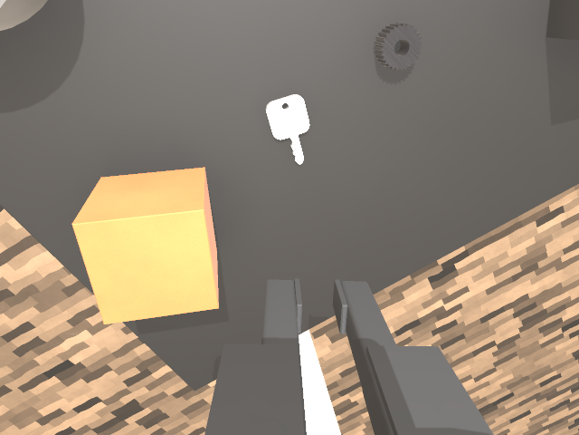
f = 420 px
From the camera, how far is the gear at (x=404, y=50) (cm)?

Somewhere near 24.3 centimetres.

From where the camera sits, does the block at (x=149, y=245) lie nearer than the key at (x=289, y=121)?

Yes

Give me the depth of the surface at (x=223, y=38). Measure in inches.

Roughly 9.1 inches from the viewpoint.

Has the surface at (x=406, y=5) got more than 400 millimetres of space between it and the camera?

No

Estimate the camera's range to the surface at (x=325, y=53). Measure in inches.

I'd estimate 9.6 inches.

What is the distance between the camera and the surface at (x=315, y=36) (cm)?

About 23.8 centimetres from the camera.

